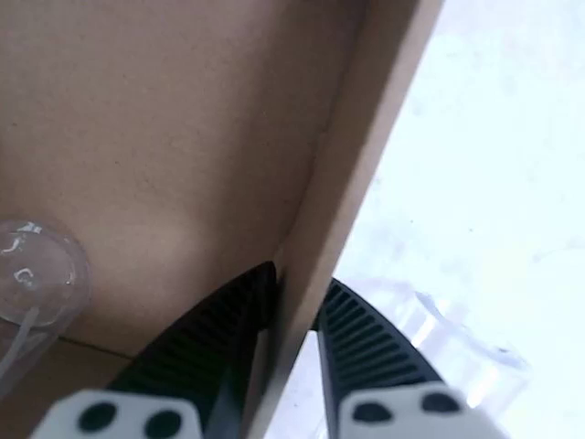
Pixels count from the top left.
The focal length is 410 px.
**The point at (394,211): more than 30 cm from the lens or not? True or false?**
false

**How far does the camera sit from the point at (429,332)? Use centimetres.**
16.3 cm

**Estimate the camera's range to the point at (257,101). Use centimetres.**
13.8 cm

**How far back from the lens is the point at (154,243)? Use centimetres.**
15.0 cm

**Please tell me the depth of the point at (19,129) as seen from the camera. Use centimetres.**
13.6 cm

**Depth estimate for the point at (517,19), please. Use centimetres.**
13.8 cm

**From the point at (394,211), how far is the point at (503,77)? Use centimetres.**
5.8 cm

